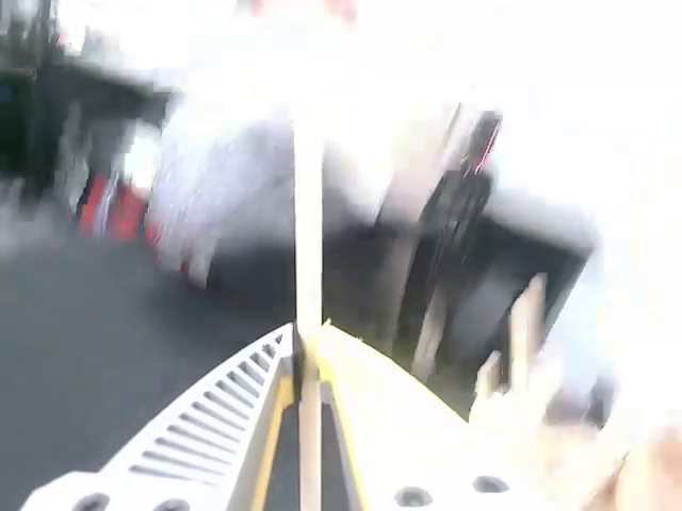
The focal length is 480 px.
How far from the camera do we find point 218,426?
87 millimetres

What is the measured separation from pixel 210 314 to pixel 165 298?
1.83 inches

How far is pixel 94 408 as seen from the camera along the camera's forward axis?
0.351 m

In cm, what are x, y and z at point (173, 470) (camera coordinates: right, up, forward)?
(-2.5, -3.5, 7.7)

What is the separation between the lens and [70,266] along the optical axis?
474mm

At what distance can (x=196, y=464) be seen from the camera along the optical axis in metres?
0.078

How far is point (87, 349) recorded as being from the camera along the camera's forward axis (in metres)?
0.392

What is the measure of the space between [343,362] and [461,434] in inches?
1.25

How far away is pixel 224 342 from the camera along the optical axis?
441 mm

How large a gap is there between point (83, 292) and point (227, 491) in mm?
430

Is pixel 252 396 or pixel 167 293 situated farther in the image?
pixel 167 293

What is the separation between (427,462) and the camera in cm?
7.8

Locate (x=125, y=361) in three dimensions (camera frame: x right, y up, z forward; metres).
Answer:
(-0.165, -0.090, 0.393)

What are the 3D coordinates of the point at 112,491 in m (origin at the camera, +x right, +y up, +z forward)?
(-0.031, -0.034, 0.069)

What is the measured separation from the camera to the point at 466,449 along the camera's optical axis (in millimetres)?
81

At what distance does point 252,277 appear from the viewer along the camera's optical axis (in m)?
0.536

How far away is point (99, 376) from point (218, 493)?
34.8 centimetres

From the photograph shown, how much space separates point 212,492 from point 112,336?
1.247 ft

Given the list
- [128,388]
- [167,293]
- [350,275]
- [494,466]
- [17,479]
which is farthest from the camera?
[350,275]

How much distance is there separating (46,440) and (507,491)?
341 mm

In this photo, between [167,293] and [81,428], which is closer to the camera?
[81,428]

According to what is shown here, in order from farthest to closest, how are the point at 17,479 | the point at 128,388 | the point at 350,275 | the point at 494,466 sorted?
the point at 350,275
the point at 128,388
the point at 17,479
the point at 494,466

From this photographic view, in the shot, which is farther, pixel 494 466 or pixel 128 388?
pixel 128 388
